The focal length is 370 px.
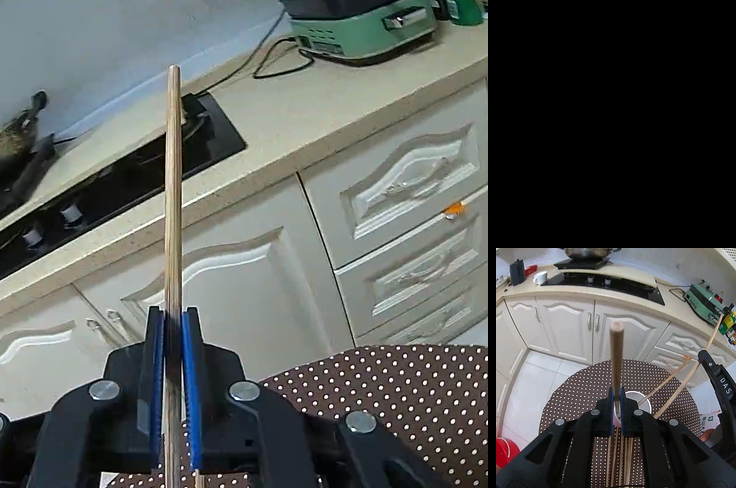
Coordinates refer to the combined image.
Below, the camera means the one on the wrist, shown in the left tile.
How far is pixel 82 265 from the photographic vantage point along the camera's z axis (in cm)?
54.5

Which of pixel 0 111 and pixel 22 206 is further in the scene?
pixel 0 111

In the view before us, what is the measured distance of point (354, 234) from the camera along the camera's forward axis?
2.059 ft

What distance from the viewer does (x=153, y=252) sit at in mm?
563

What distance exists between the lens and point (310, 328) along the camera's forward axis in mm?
742

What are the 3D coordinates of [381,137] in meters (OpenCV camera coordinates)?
(0.215, -0.156, 0.531)

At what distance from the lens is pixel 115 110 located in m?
0.936

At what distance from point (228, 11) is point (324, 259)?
2.300 ft

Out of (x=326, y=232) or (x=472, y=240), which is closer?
(x=326, y=232)

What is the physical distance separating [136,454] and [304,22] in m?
0.824

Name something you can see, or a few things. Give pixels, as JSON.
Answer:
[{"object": "pale chopstick", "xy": [173, 194]}]

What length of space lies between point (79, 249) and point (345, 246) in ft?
1.467

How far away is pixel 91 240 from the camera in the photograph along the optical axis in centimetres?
56.4

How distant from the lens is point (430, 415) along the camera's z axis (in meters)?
0.265

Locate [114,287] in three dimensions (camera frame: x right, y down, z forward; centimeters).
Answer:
(-21.1, 7.4, 58.9)

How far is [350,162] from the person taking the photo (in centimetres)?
54.5

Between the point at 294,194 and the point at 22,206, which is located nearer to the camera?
the point at 294,194

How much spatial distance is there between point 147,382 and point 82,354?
685 mm
